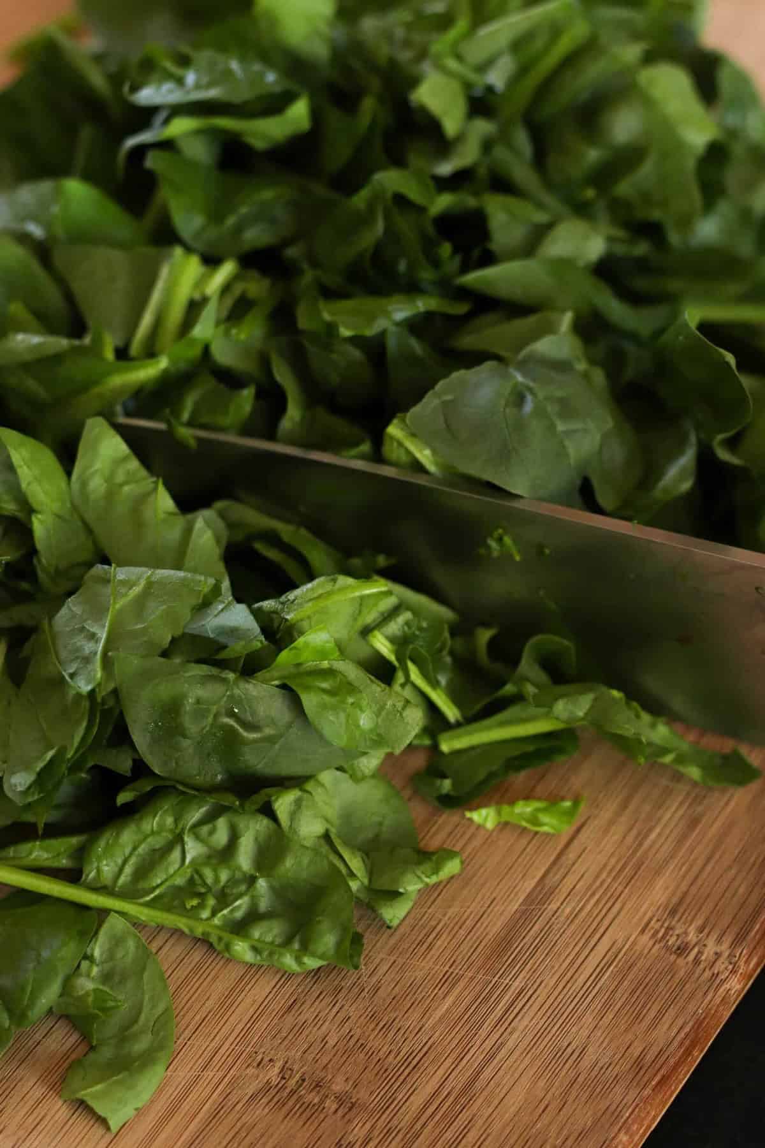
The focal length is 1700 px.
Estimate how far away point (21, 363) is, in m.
0.461
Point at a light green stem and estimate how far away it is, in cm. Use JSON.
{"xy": [496, 733], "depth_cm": 43.6}
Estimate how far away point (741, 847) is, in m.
0.428
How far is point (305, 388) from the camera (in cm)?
48.4
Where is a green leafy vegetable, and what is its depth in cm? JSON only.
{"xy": [118, 1023], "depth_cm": 39.0}
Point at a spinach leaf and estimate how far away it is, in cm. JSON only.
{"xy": [227, 882], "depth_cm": 40.4}
